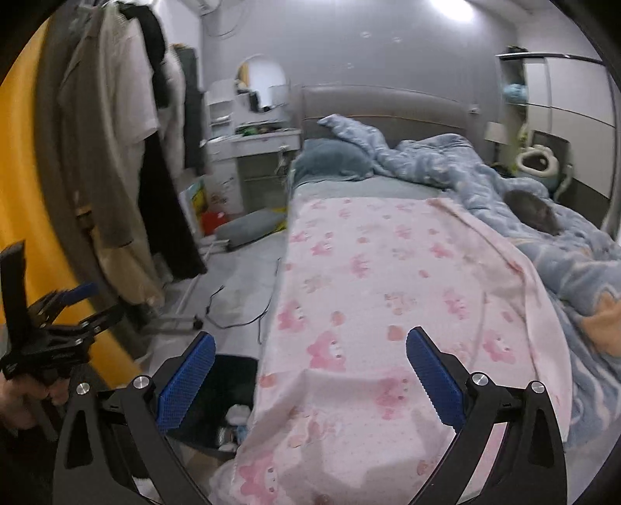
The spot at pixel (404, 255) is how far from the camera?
47.8 cm

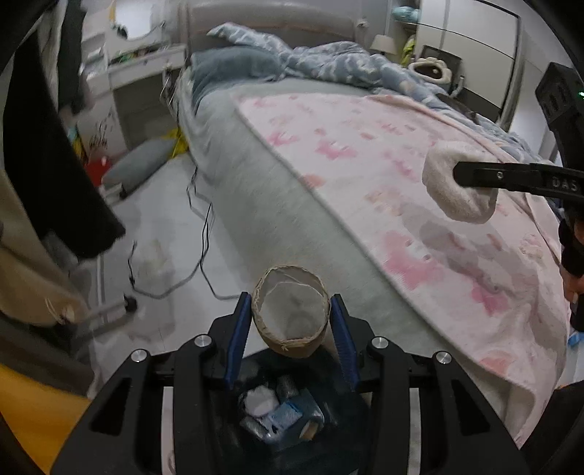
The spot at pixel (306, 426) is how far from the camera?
38.1 cm

